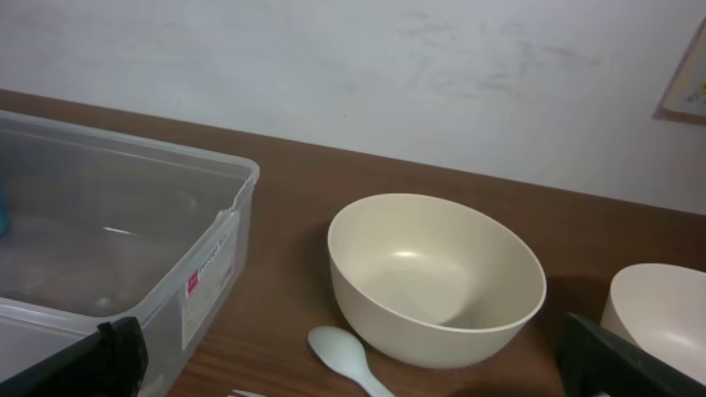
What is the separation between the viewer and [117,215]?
37.0 centimetres

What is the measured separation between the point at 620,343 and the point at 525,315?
209 millimetres

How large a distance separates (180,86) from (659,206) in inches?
30.04

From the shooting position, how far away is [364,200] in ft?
1.19

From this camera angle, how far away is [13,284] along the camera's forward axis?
12.10 inches

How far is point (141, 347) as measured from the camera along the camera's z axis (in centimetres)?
9.4

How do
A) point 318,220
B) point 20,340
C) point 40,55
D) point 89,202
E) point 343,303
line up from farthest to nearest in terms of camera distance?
point 40,55 → point 318,220 → point 89,202 → point 343,303 → point 20,340

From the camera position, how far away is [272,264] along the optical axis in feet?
1.24

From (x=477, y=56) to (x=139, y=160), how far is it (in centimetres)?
44.4

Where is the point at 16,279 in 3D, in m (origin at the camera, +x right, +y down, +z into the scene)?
(-0.268, 0.064, 0.313)

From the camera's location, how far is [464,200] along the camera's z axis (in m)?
0.56

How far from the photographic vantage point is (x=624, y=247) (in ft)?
1.67

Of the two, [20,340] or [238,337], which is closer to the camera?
[20,340]

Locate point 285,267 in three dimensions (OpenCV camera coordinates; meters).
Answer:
(-0.063, 0.064, 0.375)

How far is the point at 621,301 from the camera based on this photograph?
331mm

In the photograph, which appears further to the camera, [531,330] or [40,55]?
[40,55]

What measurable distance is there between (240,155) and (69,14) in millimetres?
347

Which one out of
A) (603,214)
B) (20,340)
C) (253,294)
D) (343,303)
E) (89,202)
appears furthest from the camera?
(603,214)

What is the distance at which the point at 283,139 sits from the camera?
0.64 metres

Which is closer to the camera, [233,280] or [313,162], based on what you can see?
[233,280]

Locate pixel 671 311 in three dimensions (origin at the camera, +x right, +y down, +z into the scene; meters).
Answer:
(0.273, 0.097, 0.354)

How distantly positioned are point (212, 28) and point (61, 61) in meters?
0.27

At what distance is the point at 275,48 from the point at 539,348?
497 millimetres
